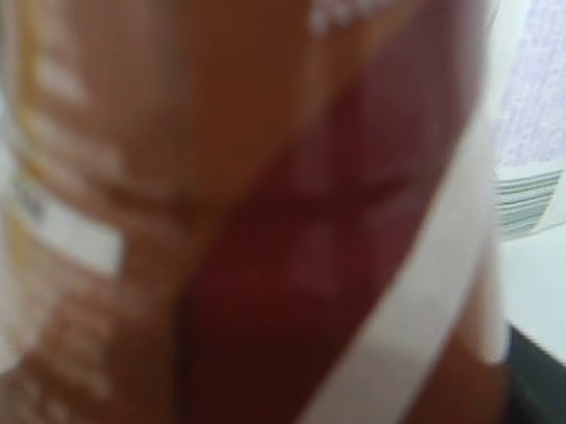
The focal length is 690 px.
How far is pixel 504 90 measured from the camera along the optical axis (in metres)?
0.147

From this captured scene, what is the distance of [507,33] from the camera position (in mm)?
139

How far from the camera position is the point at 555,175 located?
6.82 inches

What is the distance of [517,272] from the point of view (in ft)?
0.584

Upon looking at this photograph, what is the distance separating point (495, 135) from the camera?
0.156 metres

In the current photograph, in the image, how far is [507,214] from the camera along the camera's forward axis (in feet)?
0.580

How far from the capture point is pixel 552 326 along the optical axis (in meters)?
0.167

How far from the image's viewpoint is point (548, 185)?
0.573 ft
